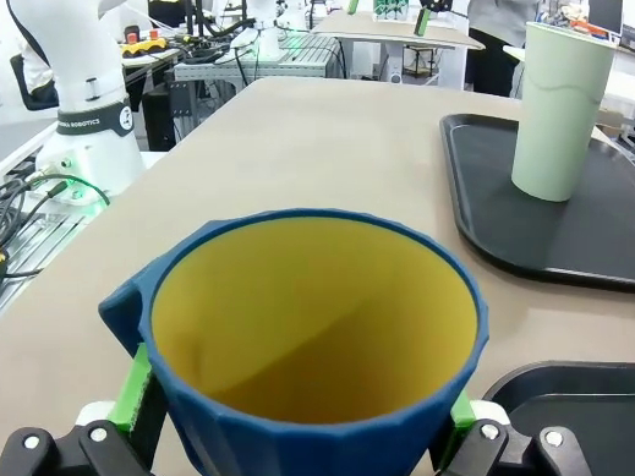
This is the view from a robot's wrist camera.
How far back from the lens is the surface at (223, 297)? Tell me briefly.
Relative to the camera, the surface at (223, 297) sits at a depth of 0.121 m.

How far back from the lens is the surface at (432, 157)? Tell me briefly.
Relative to the camera, the surface at (432, 157) sits at a depth of 0.465 m.

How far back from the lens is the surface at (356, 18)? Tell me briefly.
Relative to the camera, the surface at (356, 18) sits at a depth of 1.795 m.

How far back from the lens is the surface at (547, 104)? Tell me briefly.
Relative to the camera, the surface at (547, 104) sits at a depth of 0.339 m.

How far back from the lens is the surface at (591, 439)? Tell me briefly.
Relative to the camera, the surface at (591, 439) sits at a depth of 0.176 m.

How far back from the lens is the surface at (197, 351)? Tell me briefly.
Relative to the camera, the surface at (197, 351) sits at a depth of 0.116 m.

